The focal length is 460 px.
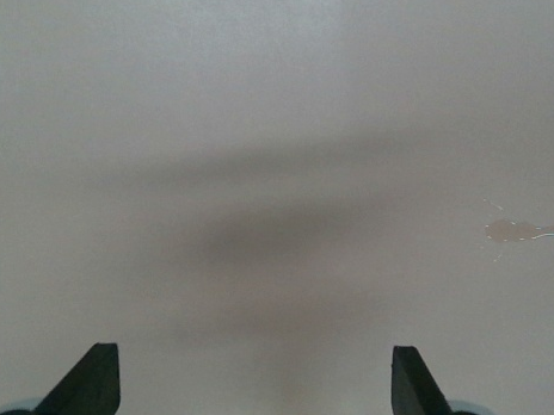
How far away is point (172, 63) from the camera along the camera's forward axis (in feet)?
1.669

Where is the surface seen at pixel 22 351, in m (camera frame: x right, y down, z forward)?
(-0.329, 0.185, 0.611)

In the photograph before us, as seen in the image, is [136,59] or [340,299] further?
[340,299]

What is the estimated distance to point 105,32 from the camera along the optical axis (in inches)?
19.54

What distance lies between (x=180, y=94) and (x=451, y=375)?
0.519 metres

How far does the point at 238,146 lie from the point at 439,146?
241 mm

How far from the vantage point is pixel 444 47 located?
0.513 meters

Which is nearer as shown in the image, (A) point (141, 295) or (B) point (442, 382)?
(A) point (141, 295)

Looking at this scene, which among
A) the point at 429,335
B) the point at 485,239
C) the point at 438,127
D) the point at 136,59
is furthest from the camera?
the point at 429,335

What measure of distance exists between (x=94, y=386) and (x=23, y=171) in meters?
0.481

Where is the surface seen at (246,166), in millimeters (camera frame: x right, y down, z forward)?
(-36, -49, 548)

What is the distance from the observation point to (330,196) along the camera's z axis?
0.563 meters

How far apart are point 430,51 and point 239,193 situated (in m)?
0.276

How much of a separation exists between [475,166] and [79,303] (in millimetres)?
522

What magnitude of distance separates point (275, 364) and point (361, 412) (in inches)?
5.73

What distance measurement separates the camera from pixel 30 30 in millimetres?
492

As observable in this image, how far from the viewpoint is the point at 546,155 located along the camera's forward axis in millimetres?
556

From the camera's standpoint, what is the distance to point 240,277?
59.0 cm

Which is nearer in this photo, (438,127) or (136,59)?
(136,59)

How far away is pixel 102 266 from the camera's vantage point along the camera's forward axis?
579mm

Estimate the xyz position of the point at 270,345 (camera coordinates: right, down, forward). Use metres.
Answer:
(-0.008, 0.181, 0.622)

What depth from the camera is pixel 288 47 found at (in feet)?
1.666

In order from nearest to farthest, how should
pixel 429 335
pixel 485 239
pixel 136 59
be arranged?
pixel 136 59 < pixel 485 239 < pixel 429 335
